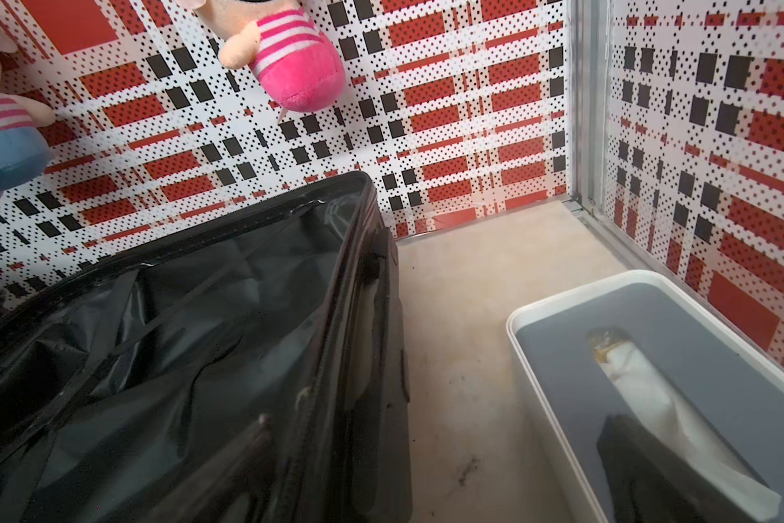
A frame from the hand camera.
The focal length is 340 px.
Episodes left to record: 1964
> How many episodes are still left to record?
There are 1964 episodes left to record.
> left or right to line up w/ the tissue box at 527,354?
right
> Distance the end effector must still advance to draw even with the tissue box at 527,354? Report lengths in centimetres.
12.9
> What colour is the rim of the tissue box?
White
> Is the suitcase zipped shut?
No, the suitcase is open, with its dark lining showing.
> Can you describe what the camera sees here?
An open black suitcase with a dark lining sits on a pale surface, next to a tissue box with a tissue sticking out. Behind them are panels with a red, black and white pattern, joined at a metal corner post. Parts of two plush toys show near the top and left, and dark gripper fingers reach in from the bottom.
